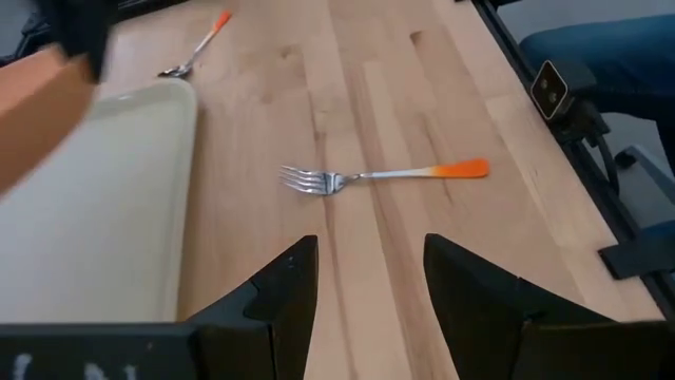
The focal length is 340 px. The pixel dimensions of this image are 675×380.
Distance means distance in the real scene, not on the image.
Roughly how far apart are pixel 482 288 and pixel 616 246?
0.886 ft

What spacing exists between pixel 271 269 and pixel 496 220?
26.9cm

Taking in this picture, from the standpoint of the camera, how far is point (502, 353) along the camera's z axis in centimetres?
6.4

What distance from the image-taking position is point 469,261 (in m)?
0.08

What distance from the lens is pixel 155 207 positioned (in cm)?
38.4

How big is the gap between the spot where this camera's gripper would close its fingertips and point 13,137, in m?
0.16

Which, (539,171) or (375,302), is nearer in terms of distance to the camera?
(375,302)

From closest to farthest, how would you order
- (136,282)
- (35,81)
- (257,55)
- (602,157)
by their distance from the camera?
(35,81) < (602,157) < (136,282) < (257,55)

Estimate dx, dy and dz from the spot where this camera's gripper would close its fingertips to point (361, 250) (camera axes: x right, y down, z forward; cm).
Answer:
(0.9, 3.3, 20.3)

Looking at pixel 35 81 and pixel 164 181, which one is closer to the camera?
pixel 35 81

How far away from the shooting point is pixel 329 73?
43.2cm

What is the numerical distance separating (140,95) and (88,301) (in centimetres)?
27.2

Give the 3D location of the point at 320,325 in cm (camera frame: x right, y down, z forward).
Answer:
(-1.7, 11.2, 28.8)

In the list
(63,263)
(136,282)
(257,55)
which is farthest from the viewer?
(257,55)

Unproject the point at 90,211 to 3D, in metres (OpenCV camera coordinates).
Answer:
(-0.297, 0.022, 0.401)

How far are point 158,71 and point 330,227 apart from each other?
1.272 feet

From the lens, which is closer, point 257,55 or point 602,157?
point 602,157

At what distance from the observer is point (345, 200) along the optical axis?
1.119 feet

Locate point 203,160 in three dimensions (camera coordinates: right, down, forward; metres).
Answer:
(-0.164, -0.038, 0.406)

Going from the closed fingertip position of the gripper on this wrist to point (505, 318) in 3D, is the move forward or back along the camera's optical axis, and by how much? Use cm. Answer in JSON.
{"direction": "back", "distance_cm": 4.7}

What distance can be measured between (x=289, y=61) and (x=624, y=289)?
430 mm

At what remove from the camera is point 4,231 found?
41.3cm

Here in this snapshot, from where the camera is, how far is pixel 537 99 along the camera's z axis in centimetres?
33.2

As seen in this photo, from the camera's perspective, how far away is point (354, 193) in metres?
0.34

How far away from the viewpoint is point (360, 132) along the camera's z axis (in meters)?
0.38

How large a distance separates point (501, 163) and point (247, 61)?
359mm

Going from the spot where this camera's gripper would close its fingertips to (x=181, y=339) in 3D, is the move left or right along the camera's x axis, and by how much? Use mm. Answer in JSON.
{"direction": "left", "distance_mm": 27}
